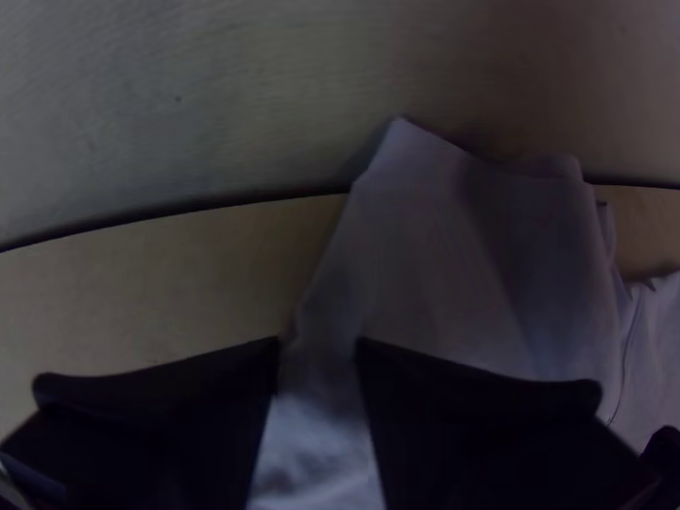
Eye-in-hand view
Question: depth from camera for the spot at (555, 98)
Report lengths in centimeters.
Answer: 12.5 cm

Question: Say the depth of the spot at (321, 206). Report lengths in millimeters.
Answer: 152 mm

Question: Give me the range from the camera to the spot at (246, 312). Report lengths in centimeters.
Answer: 13.2 cm

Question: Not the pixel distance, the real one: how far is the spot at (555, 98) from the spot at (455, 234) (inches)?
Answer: 3.6 in

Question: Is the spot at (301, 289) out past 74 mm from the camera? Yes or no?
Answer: yes

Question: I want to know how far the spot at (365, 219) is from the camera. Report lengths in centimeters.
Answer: 14.1 cm

